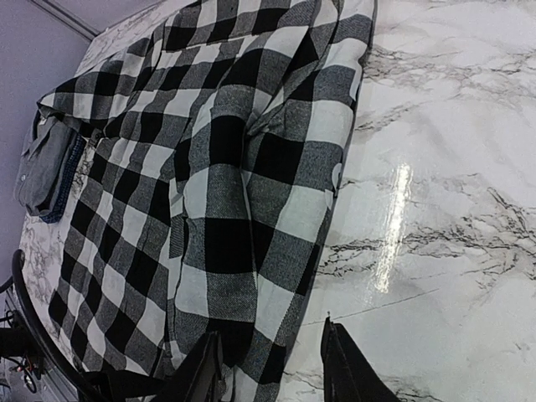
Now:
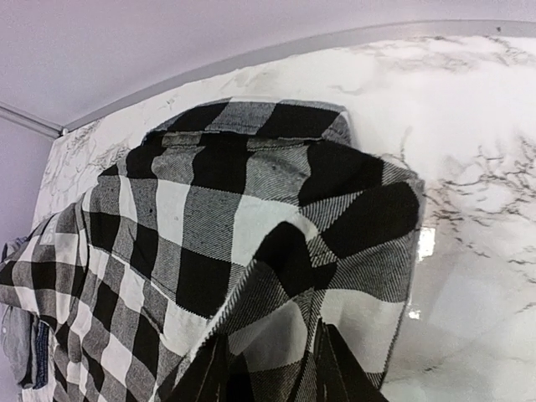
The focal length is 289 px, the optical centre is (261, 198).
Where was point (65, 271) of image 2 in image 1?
[127, 81]
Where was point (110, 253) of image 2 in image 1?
[183, 48]
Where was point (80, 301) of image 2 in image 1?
[143, 91]
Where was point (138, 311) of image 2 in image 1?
[212, 61]
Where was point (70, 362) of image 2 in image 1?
[120, 139]
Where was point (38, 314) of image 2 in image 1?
[87, 120]
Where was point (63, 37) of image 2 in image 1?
out of view
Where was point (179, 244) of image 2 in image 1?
[257, 9]
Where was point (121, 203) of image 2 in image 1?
[200, 18]
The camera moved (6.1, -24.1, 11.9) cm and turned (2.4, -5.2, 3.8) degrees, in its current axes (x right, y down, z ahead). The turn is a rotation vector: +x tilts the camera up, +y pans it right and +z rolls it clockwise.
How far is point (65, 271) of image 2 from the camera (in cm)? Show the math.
Same point in image 1: (127, 81)
Lens distortion: too large to triangulate
Estimated depth ≈ 29.1 cm
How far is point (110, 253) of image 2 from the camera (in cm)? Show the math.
Same point in image 1: (183, 48)
Lens distortion: too large to triangulate
Estimated depth ≈ 25.4 cm
